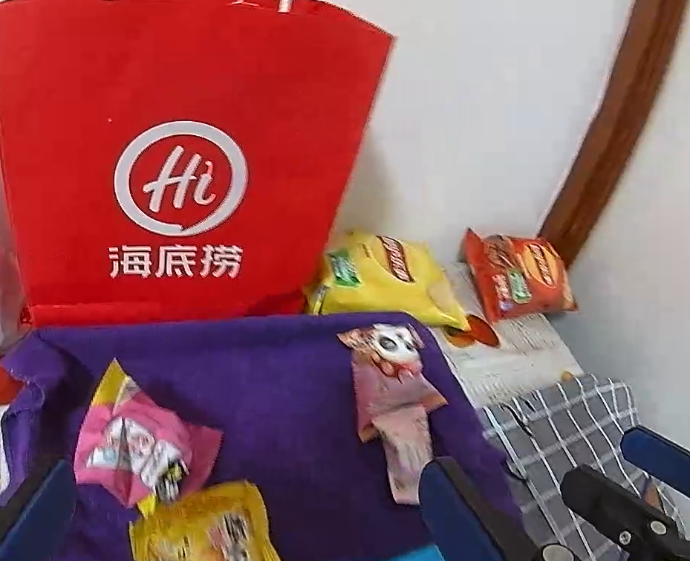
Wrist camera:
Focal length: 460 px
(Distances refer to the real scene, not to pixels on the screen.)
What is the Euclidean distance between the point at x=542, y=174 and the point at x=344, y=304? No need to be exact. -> 39 cm.
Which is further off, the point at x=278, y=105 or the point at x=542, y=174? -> The point at x=542, y=174.
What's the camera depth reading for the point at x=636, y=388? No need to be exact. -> 57 cm.
